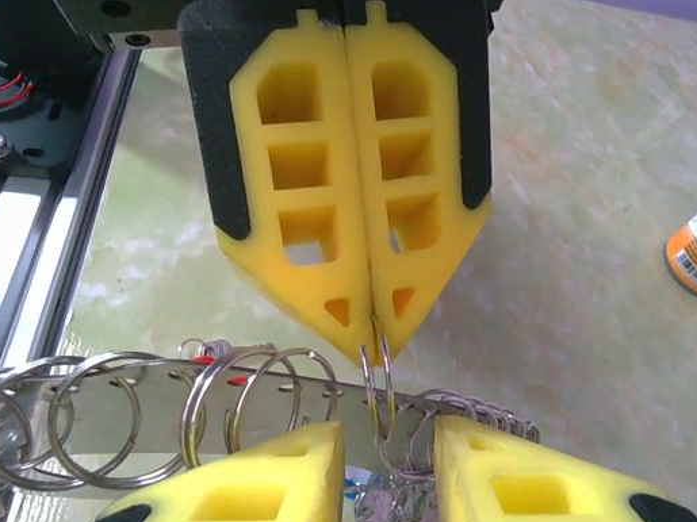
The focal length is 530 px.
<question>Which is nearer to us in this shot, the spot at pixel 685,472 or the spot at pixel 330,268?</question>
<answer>spot at pixel 330,268</answer>
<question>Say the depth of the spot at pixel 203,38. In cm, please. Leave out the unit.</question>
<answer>8.3</answer>
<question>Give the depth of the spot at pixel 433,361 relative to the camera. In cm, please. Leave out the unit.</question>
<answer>28.6</answer>
